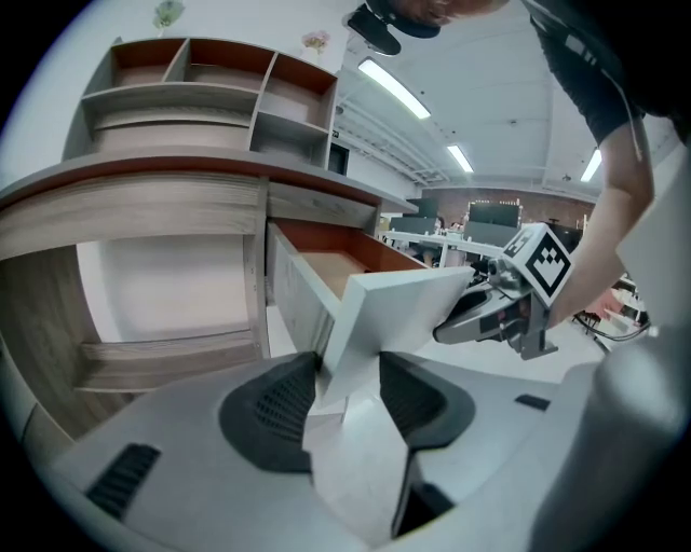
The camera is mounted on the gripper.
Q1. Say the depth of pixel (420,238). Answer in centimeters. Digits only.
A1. 211.5

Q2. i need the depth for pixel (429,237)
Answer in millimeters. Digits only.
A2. 1999

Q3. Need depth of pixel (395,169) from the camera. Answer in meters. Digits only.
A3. 3.990

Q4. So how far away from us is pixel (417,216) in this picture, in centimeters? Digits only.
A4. 225.0

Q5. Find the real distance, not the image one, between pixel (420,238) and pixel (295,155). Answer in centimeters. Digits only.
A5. 202.9

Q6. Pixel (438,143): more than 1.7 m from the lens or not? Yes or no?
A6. yes

